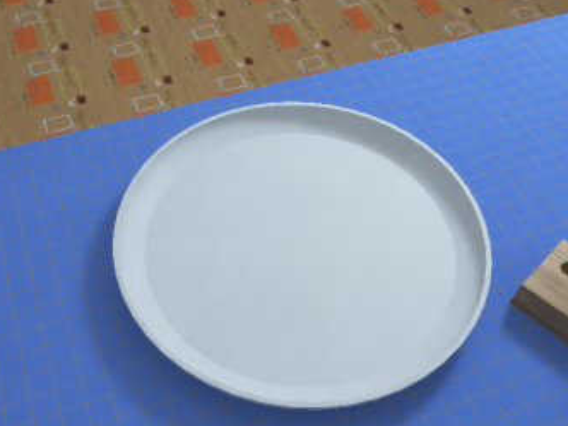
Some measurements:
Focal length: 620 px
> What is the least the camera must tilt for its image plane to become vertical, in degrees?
51 deg.
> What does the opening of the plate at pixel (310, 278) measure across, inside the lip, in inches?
11 inches.
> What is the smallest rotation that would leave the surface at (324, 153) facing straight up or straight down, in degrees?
0 deg.
